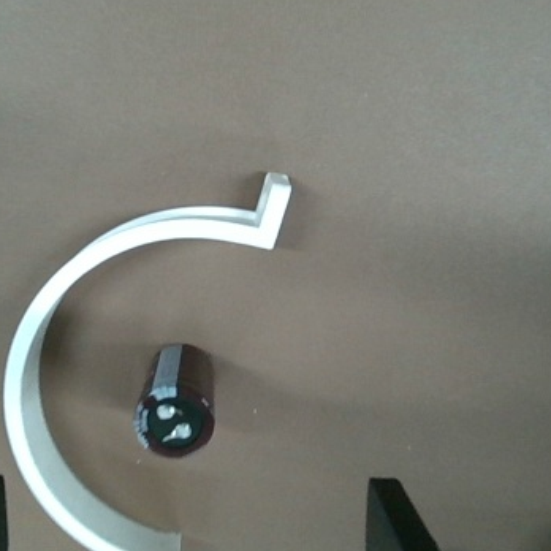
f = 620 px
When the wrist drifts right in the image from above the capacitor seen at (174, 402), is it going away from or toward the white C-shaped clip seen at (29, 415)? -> Away from.
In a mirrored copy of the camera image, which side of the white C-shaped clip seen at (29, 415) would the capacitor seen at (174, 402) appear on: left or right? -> Left.
